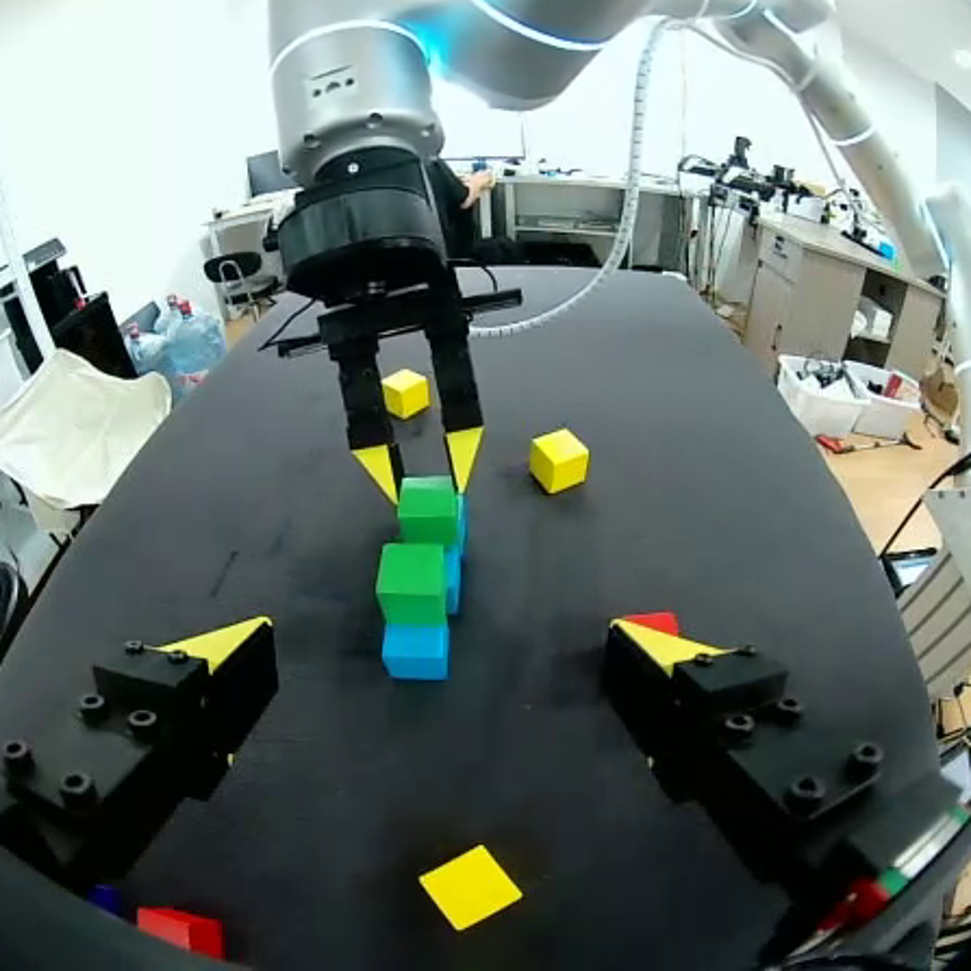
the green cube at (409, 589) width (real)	1.3 inches
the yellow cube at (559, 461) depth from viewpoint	12.1 inches
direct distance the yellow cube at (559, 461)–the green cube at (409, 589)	6.0 inches
